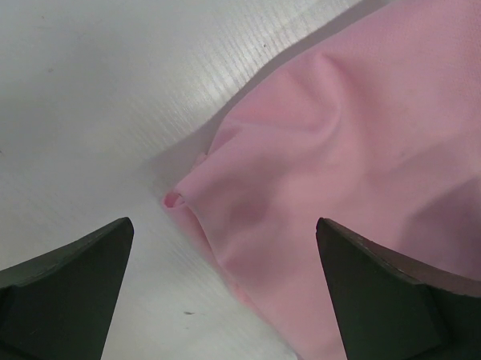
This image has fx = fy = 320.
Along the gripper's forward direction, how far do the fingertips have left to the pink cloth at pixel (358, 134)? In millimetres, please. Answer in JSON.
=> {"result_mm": 51}
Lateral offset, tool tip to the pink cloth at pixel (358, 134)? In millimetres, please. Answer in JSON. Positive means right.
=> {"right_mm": 75}
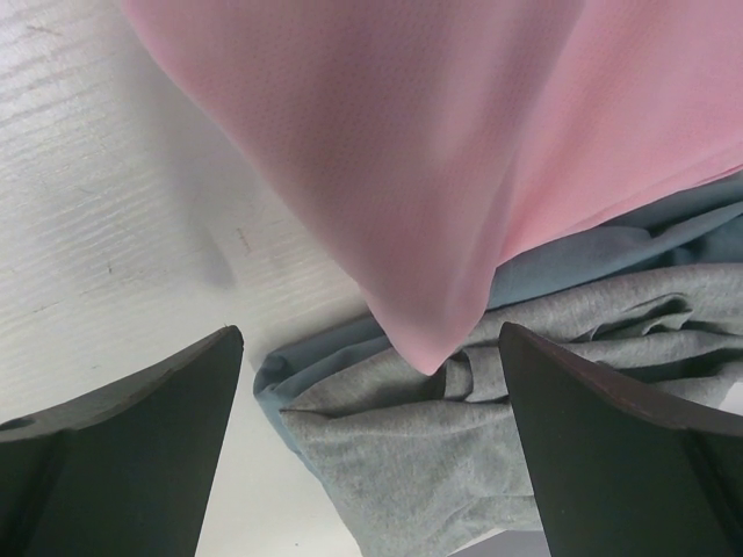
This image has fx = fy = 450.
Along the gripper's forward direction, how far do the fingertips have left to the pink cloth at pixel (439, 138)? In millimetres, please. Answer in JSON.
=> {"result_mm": 23}
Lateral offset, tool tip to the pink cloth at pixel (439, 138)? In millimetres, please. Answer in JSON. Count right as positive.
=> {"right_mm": 19}
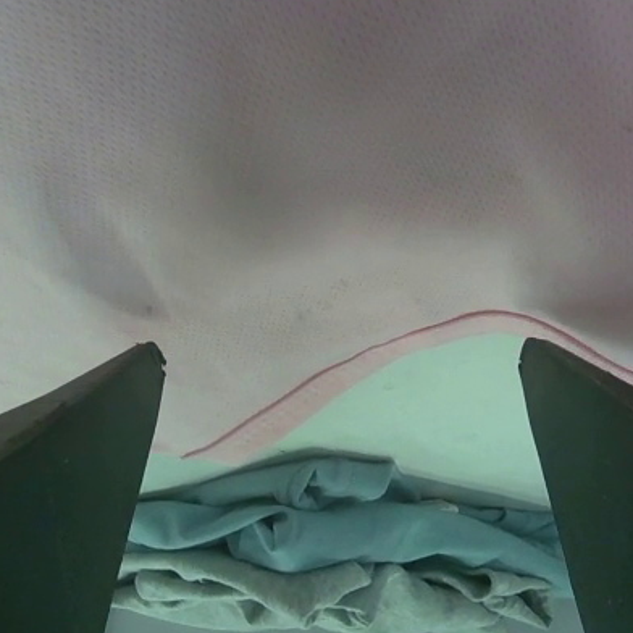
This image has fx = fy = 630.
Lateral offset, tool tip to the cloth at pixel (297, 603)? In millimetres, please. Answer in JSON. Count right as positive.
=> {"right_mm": -19}
